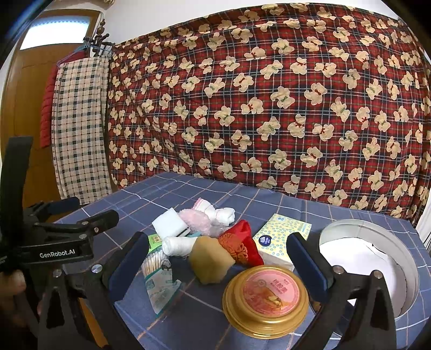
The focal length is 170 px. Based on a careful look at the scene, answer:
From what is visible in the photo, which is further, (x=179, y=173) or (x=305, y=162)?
(x=179, y=173)

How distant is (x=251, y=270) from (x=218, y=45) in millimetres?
688

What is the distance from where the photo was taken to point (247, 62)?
0.449m

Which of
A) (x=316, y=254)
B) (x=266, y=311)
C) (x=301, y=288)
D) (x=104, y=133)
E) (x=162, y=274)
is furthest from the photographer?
(x=104, y=133)

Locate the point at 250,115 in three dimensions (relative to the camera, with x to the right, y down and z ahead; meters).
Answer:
(0.108, -0.224, 0.496)

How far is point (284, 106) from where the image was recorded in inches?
17.31

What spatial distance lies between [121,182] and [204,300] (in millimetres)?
946

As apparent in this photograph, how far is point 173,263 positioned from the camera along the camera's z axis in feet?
0.889

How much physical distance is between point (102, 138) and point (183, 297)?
101.3 centimetres

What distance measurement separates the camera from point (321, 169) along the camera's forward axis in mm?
474

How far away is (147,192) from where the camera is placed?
54.1 centimetres

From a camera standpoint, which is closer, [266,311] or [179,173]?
[266,311]

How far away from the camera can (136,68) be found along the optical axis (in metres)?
0.620

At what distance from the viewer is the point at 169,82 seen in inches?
22.62

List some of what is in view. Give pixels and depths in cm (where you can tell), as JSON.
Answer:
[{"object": "yellow tissue packet", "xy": [280, 237], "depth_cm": 26.8}, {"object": "open round metal tin", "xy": [404, 259]}, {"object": "red embroidered pouch", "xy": [240, 245], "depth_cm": 23.1}, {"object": "gold tin", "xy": [266, 296], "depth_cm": 16.3}]

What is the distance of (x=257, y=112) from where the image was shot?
1.584 feet

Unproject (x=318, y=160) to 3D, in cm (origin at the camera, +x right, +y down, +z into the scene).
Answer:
(33.1, -8.0, 46.4)

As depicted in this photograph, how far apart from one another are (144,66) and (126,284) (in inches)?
35.07
